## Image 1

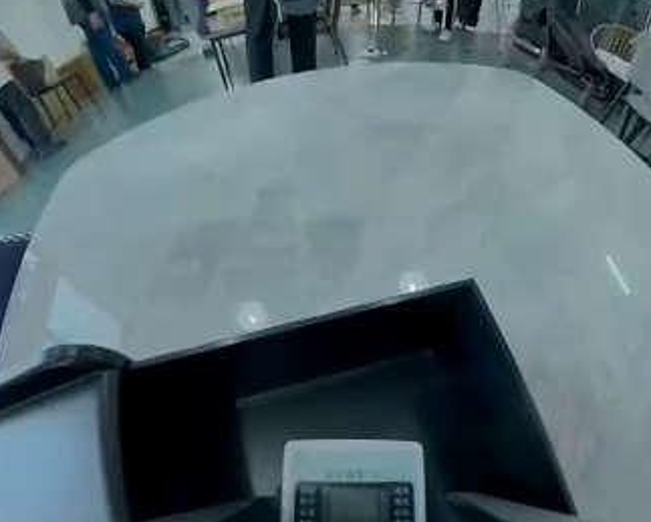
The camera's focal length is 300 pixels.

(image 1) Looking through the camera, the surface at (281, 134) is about 29 cm away.
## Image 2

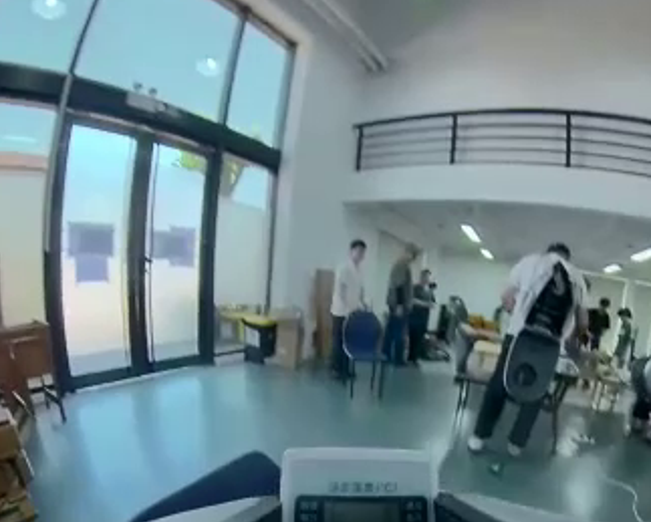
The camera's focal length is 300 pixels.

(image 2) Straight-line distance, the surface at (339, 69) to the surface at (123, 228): 358 cm.
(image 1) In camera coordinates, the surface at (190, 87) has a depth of 234 cm.
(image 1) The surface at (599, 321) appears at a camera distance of 15 cm.
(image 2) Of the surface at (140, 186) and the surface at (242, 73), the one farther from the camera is the surface at (242, 73).
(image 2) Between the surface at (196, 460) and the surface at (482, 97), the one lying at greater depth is the surface at (482, 97).
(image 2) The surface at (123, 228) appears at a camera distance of 260 cm.
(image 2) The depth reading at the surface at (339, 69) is 435 cm.
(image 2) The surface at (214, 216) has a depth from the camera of 330 cm.
